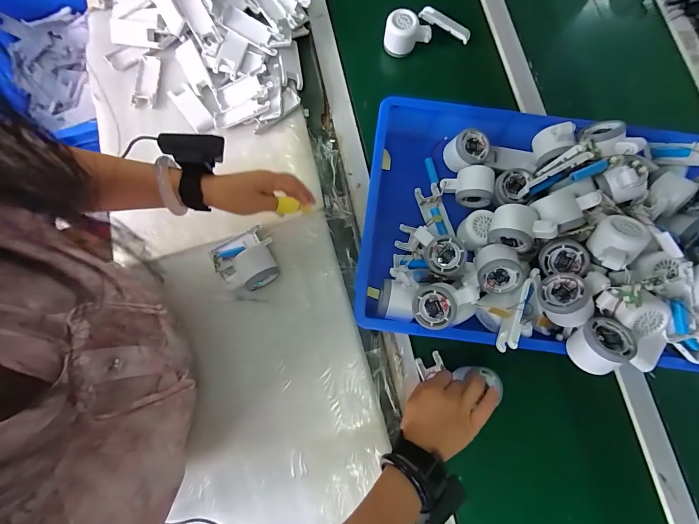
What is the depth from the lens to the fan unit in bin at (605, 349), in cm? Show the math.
Edge pixels: (576, 366), (625, 327)
Real size parallel to the image plane ≈ 8.1 cm
Apparent size = √((625 - 576)² + (366 - 327)²) = 63 px
Focal length ≈ 330 px
Distance = focal length · real size / apparent size = 330 · 8.1 / 63 = 42.4 cm
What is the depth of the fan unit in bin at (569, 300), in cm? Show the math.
Edge pixels: (538, 300), (593, 300)
Real size parallel to the image plane ≈ 7.4 cm
Apparent size = 593 - 538 = 55 px
Distance = focal length · real size / apparent size = 330 · 7.4 / 55 = 44.4 cm
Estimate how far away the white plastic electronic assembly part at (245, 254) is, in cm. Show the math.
Edge pixels: (215, 269), (271, 240)
Real size parallel to the image plane ≈ 10.1 cm
Apparent size = √((271 - 215)² + (269 - 240)²) = 63 px
Distance = focal length · real size / apparent size = 330 · 10.1 / 63 = 52.9 cm
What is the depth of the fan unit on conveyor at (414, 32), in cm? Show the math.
Edge pixels: (383, 47), (469, 30)
Real size parallel to the image plane ≈ 16.2 cm
Apparent size = √((469 - 383)² + (47 - 30)²) = 88 px
Distance = focal length · real size / apparent size = 330 · 16.2 / 88 = 60.8 cm
